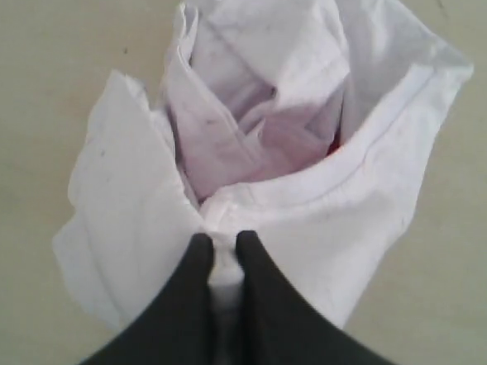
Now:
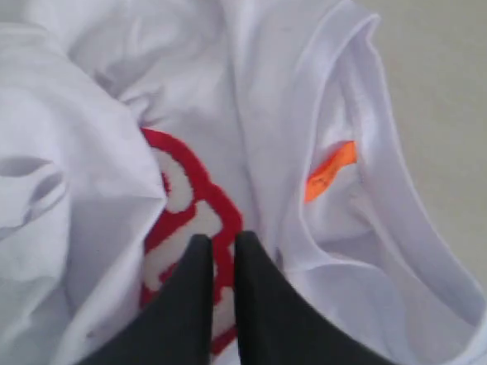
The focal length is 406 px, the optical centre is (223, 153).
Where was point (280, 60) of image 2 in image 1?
out of view
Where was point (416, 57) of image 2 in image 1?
out of view
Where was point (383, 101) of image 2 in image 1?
out of view
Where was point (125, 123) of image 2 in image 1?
out of view
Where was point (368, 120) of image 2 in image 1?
out of view
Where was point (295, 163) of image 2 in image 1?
out of view
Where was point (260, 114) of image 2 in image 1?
out of view
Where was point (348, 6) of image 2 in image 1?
out of view
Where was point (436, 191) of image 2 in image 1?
out of view
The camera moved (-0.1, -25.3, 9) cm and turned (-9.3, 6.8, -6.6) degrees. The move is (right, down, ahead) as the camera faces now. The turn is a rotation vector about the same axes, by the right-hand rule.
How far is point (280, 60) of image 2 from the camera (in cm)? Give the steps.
Match in image 1: out of view, so can't triangulate
Depth ≈ 25.2 cm
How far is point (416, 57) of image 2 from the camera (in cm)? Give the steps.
Match in image 1: out of view, so can't triangulate
Depth ≈ 24.7 cm
